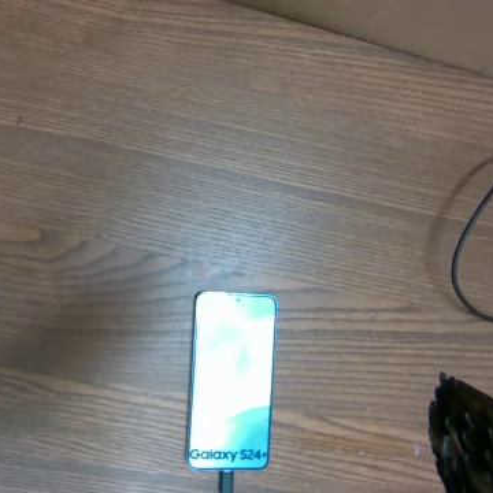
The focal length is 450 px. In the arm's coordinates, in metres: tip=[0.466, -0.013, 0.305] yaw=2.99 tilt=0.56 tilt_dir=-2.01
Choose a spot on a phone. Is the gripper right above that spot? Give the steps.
Phone: at (236, 315)
Going straight down, the gripper lands at: (129, 310)
Offset right in the picture ~ 0.095 m
Offset up in the picture ~ -0.004 m
Picture right, in the arm's axes = (cos(yaw), sin(yaw)) = (cos(2.99), sin(2.99)) = (-0.989, 0.151)
Picture up, in the arm's axes = (-sin(yaw), cos(yaw)) = (-0.151, -0.989)
Move = offset right * picture right + offset up * picture up = 0.095 * (-0.989, 0.151) + (-0.004) * (-0.151, -0.989) = (-0.093, 0.018) m
Goal = tip + move = (0.466, -0.013) + (-0.093, 0.018) = (0.373, 0.005) m
Distance to move = sqrt((-0.093)**2 + 0.018**2) = 0.095 m
Lined up (within 0.02 m)? 0.095 >= 0.02, so no
